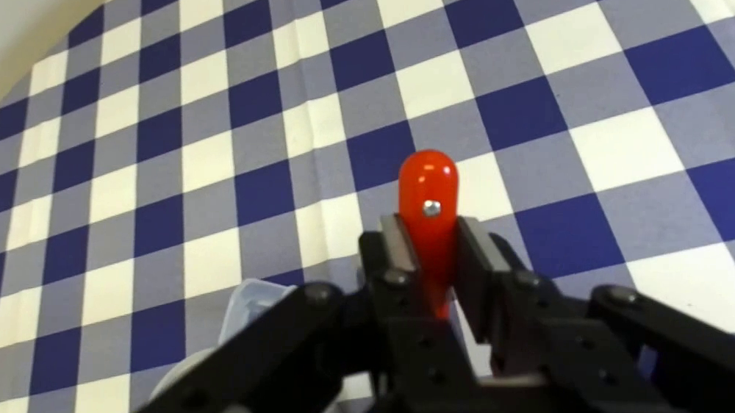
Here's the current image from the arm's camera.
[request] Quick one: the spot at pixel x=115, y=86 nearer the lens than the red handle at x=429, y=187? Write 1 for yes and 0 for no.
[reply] 0
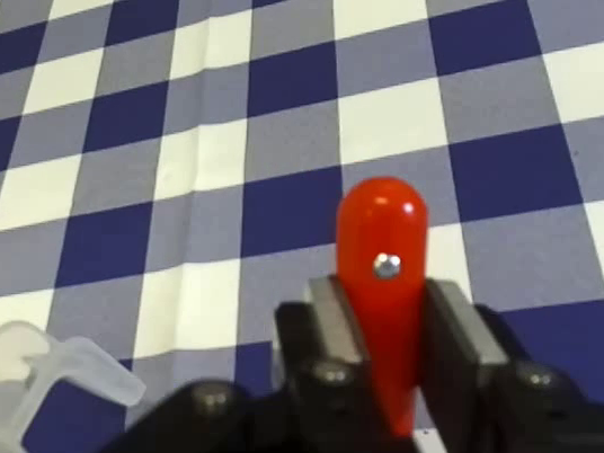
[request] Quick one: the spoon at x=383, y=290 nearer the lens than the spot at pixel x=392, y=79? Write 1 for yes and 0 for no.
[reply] 1
